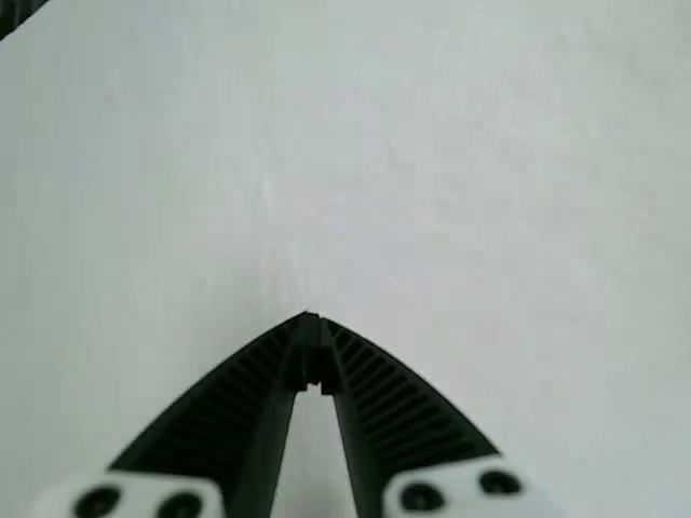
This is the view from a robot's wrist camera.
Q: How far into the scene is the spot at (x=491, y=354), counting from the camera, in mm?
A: roughly 178 millimeters
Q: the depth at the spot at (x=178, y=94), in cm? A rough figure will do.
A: roughly 28 centimeters
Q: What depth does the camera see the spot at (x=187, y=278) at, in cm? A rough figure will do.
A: roughly 24 centimeters
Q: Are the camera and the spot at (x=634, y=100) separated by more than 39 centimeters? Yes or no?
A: no
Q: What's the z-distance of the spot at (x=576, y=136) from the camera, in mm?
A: roughly 182 millimeters
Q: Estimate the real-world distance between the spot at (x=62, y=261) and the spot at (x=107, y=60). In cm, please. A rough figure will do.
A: roughly 13 centimeters
